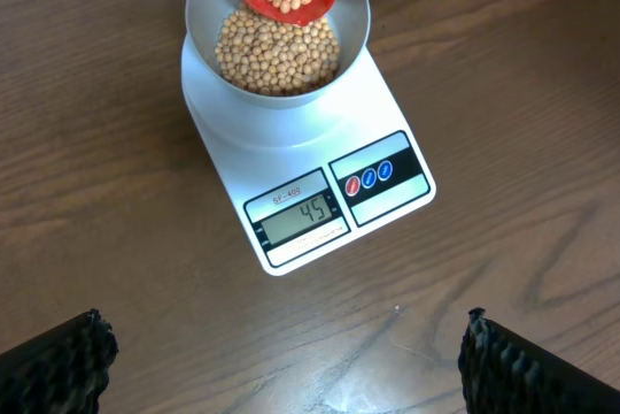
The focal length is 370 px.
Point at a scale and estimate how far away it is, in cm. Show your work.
Location: (322, 166)
Opposite edges: (215, 164), (385, 84)
Span in pixels = sqrt((385 - 215)**2 + (164 - 84)**2) = 188 px
Physical span ~ 15.0 cm
Depth = focal length * physical span / span in pixels = 370 * 15.0 / 188 = 29.5 cm
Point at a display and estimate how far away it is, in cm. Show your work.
Location: (308, 213)
Opposite edges: (266, 233), (326, 204)
Span in pixels = sqrt((326 - 266)**2 + (233 - 204)**2) = 67 px
Physical span ~ 5.1 cm
Depth = focal length * physical span / span in pixels = 370 * 5.1 / 67 = 28.2 cm
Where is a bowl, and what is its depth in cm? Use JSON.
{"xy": [354, 24], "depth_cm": 25.9}
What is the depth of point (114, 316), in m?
0.285
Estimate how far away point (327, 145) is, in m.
0.290
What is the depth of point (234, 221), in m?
0.301
